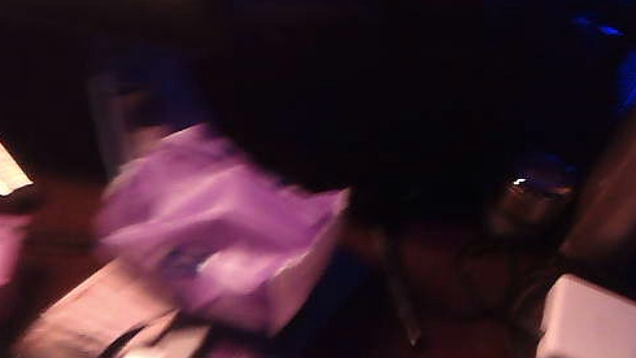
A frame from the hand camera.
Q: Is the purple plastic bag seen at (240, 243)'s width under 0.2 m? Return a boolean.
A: true
